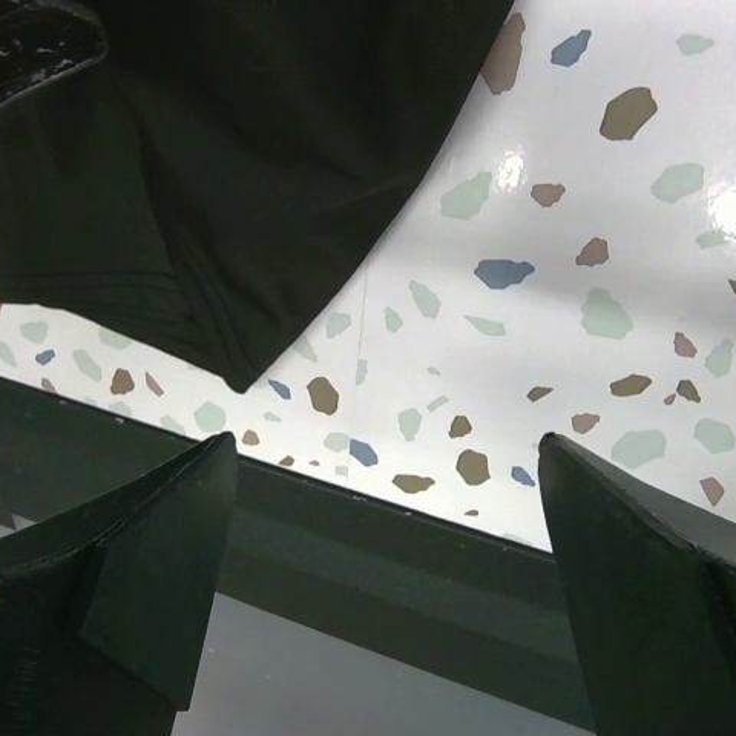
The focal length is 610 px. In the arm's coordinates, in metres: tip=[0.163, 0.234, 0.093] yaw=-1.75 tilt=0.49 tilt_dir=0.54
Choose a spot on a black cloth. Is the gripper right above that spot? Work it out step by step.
Black cloth: pixel (187, 192)
Where the gripper would land: (467, 316)
Error right in the picture ≈ -0.107 m
Error up in the picture ≈ 0.039 m
Picture right, in the arm's axes = (cos(yaw), sin(yaw)) = (cos(-1.75), sin(-1.75)) = (-0.178, -0.984)
Picture up, in the arm's axes = (-sin(yaw), cos(yaw)) = (0.984, -0.178)
Move = error right · picture right + error up · picture up = -0.107 · (-0.178, -0.984) + 0.039 · (0.984, -0.178) = (0.057, 0.098) m
Target = tip + move = (0.163, 0.234) + (0.057, 0.098) = (0.220, 0.332) m
Length of the move = √(0.057² + 0.098²) = 0.113 m
Lined up (within 0.02 m)? 0.113 ≥ 0.02, so no
